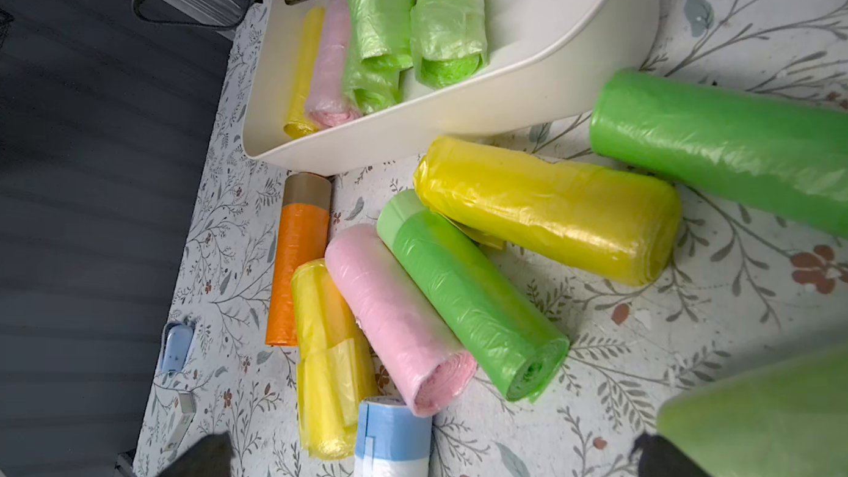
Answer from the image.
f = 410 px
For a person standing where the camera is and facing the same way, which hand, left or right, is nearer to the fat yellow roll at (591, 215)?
Right.
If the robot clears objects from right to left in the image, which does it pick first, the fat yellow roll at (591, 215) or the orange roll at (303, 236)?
The fat yellow roll.
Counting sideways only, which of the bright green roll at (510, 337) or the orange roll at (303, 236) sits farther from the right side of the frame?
The orange roll.
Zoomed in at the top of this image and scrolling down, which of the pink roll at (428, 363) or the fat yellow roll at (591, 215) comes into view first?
The fat yellow roll.
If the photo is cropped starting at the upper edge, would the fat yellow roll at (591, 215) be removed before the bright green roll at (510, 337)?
Yes.
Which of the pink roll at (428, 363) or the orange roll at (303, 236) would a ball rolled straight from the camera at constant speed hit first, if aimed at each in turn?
The pink roll.
